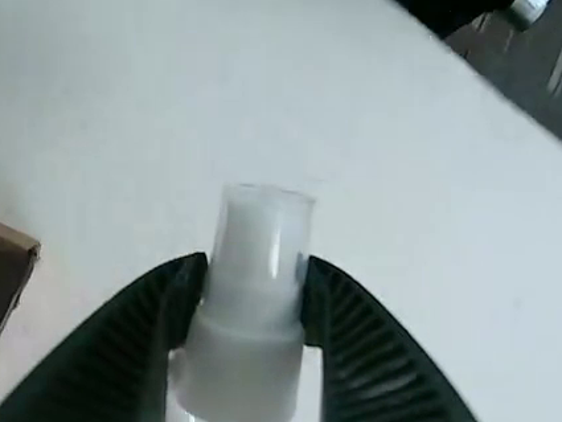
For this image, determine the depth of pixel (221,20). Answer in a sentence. It's roughly 0.334 m from the lens.
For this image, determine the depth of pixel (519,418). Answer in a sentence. It's roughly 0.360 m from the lens.
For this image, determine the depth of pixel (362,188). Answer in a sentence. It's roughly 0.350 m from the lens.
